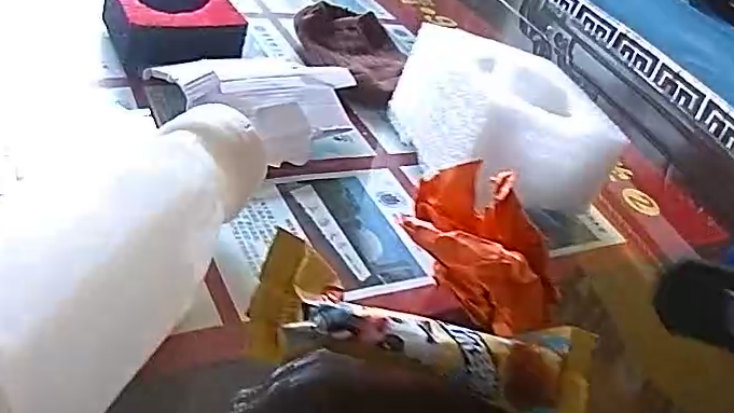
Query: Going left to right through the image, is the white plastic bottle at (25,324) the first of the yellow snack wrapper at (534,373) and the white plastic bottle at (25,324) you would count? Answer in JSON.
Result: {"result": "yes"}
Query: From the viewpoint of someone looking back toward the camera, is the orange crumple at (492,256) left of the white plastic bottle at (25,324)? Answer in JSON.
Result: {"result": "yes"}
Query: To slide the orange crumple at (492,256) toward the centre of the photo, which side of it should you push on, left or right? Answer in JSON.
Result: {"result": "right"}
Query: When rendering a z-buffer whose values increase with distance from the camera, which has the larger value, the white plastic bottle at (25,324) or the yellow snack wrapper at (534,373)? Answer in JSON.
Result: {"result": "the yellow snack wrapper"}
